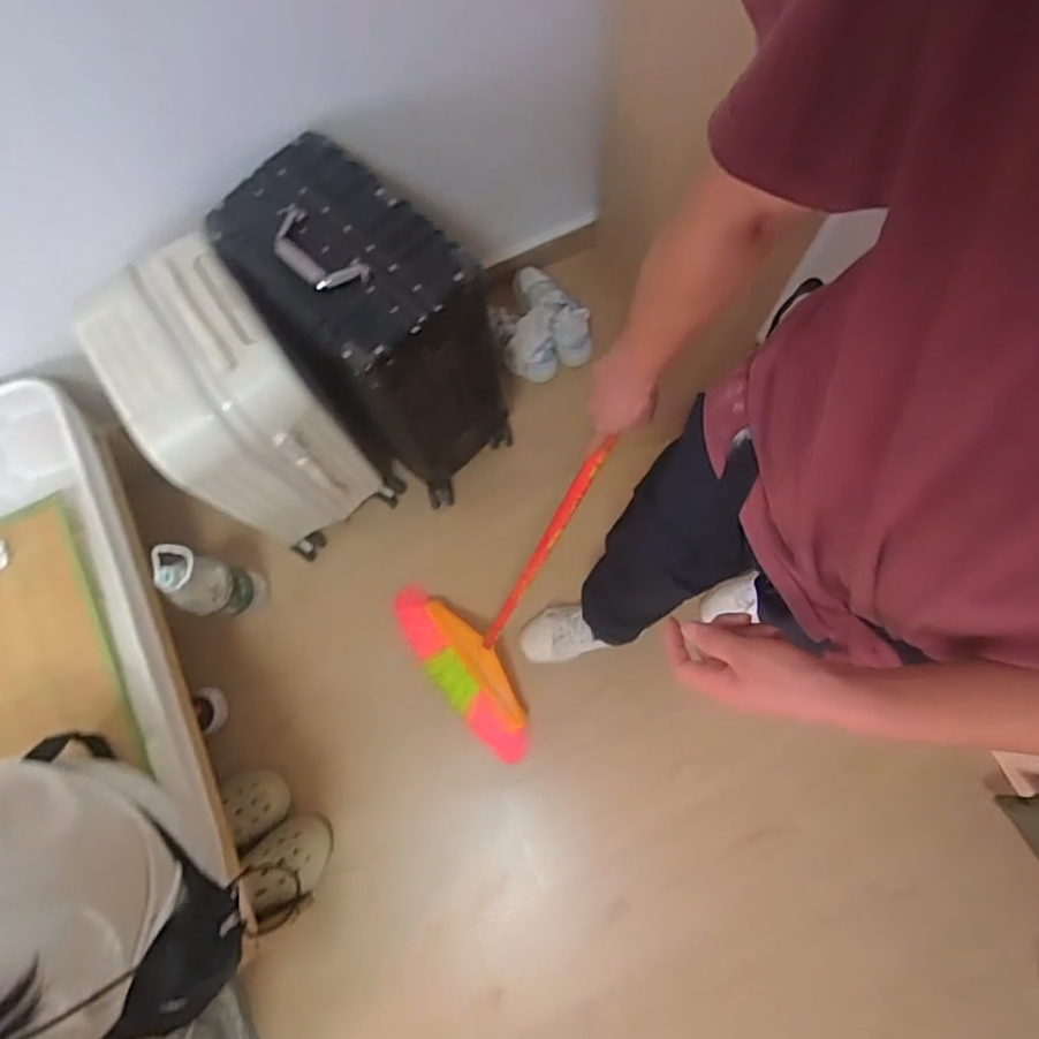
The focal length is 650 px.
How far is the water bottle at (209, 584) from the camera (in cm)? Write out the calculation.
Opposite edges: (150, 556), (266, 599)
True span ≈ 25.3 cm
Apparent span = √((266 − 150)² + (599 − 556)²) = 124 px
Depth = focal length × true span / apparent span = 650 × 25.3 / 124 = 132.6 cm
